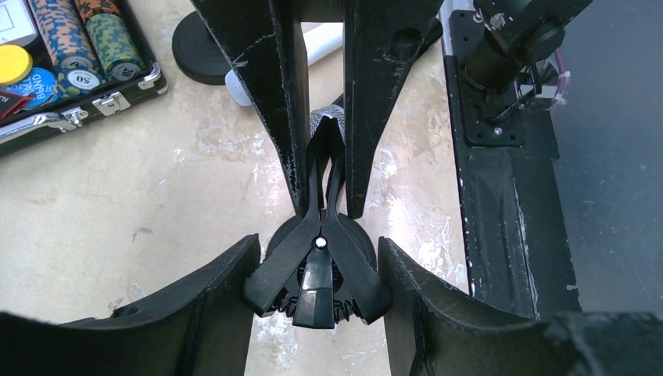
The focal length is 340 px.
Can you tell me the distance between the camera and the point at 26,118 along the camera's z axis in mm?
322

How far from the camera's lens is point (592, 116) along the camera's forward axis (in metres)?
0.414

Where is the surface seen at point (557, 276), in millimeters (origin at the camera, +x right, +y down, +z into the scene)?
(230, 89, 347)

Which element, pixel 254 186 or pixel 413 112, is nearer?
pixel 254 186

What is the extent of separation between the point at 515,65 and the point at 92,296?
0.489 metres

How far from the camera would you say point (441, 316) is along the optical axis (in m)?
0.067

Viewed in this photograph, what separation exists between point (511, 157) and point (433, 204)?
0.113 metres

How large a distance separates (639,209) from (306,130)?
1.448ft

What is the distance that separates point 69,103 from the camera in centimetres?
33.4

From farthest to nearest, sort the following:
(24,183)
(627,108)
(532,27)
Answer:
1. (627,108)
2. (24,183)
3. (532,27)

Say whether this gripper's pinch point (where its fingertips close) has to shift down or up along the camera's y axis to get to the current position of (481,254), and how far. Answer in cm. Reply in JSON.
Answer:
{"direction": "down", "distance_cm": 4.2}

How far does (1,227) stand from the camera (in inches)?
12.90

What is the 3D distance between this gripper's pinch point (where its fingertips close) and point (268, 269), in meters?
0.036

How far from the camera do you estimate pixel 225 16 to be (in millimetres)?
78

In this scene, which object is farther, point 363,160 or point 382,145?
point 382,145

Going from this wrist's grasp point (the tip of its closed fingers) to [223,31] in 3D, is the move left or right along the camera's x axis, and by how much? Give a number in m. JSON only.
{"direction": "left", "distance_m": 0.020}

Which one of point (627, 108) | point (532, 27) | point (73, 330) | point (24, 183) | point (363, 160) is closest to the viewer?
point (73, 330)

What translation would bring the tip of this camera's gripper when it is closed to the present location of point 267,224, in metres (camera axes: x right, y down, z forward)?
(-0.064, 0.010, 0.201)

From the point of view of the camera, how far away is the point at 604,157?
1.301ft

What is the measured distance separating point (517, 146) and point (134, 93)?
435 mm

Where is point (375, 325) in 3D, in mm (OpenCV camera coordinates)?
(38, 131, 326)

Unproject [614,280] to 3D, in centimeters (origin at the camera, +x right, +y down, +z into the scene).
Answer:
(29.2, 9.4, 34.9)

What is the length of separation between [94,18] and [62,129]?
13.0cm

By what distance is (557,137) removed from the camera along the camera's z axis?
40.1 cm

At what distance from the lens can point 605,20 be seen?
0.466m

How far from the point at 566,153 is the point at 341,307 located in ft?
1.304
